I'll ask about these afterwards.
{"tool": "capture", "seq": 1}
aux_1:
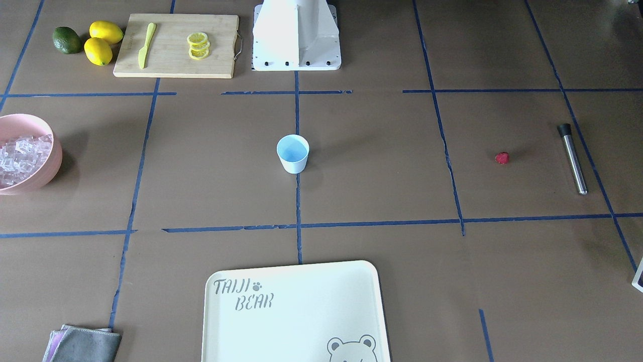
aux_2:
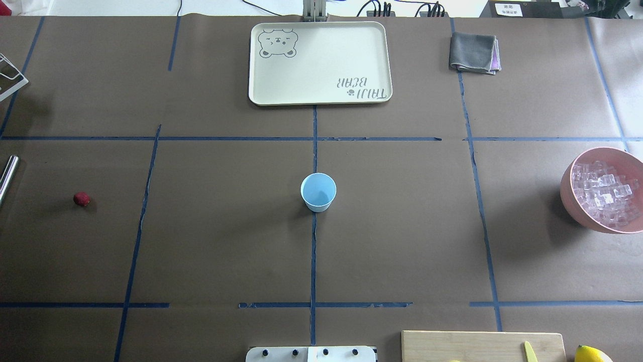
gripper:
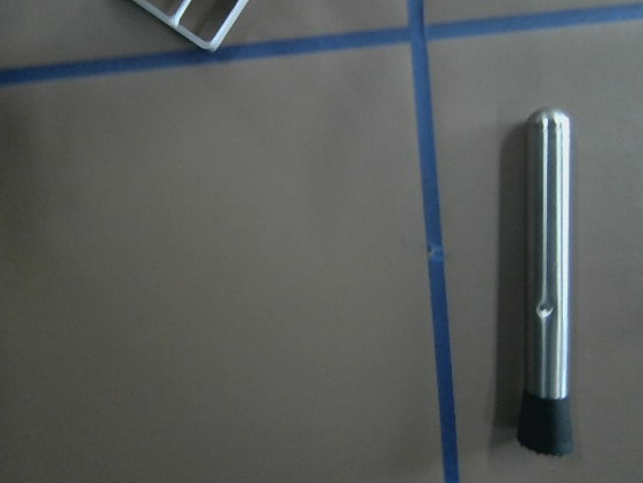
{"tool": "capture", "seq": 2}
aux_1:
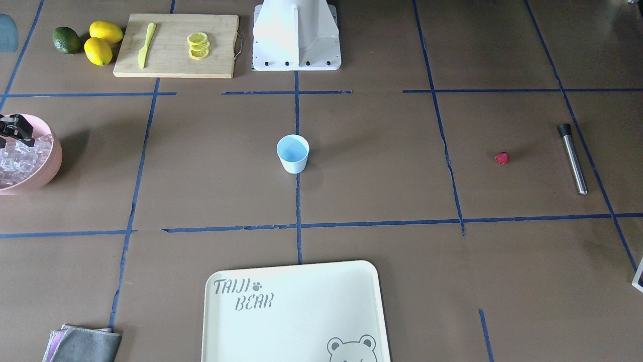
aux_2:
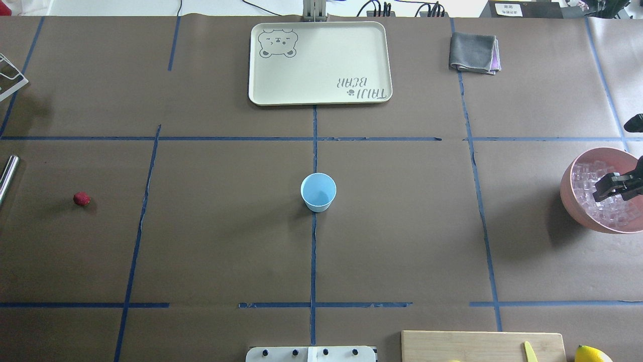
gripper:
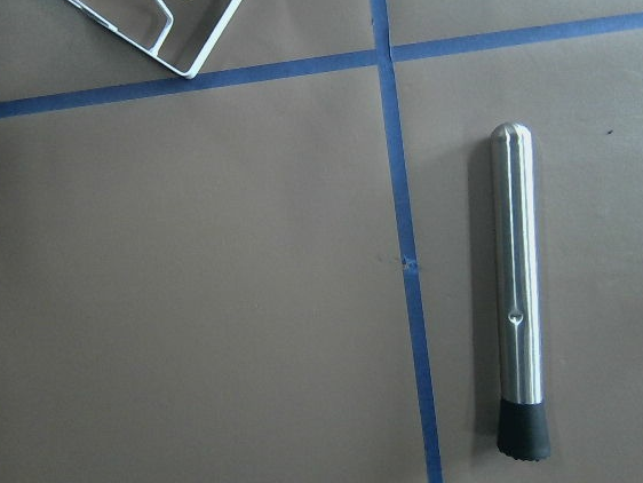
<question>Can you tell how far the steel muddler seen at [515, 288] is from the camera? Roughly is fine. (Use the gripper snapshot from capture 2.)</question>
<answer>Roughly 33 cm.</answer>
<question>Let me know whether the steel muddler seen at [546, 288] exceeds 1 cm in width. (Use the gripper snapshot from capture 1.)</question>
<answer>Yes.</answer>
